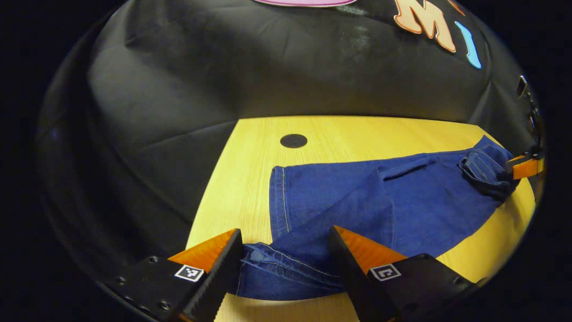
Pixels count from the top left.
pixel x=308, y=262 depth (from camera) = 13.6 centimeters.
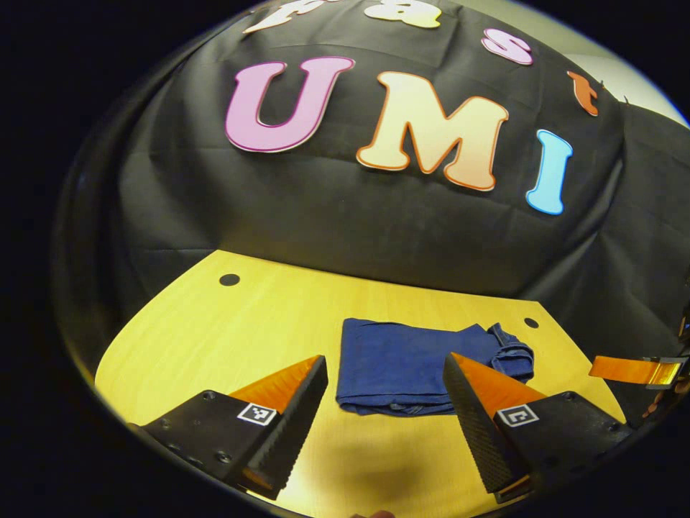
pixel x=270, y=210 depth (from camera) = 58.4 centimeters.
